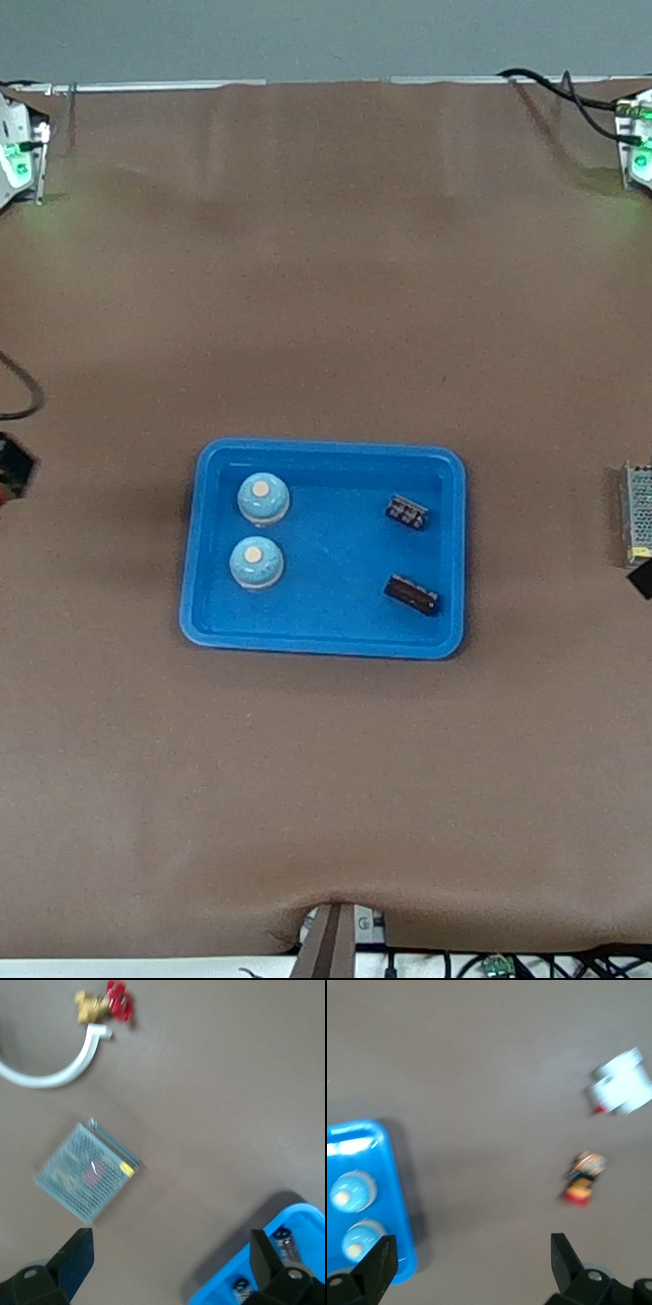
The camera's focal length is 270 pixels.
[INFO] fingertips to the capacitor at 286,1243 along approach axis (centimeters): 22.1
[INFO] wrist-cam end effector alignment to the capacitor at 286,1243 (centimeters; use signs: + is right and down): [15.6, 10.7]
